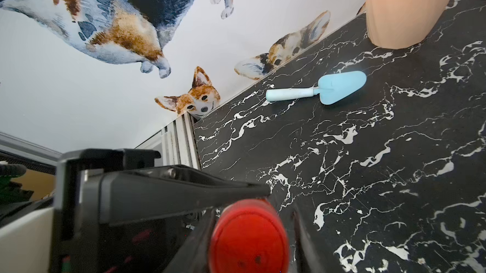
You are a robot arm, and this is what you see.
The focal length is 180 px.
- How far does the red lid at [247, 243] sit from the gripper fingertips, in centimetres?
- My estimate: 1.8 centimetres.
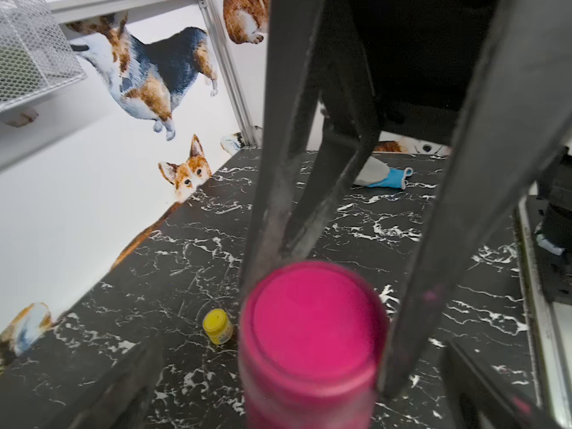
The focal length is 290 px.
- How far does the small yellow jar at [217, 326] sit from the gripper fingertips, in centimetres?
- My estimate: 34.4 centimetres.
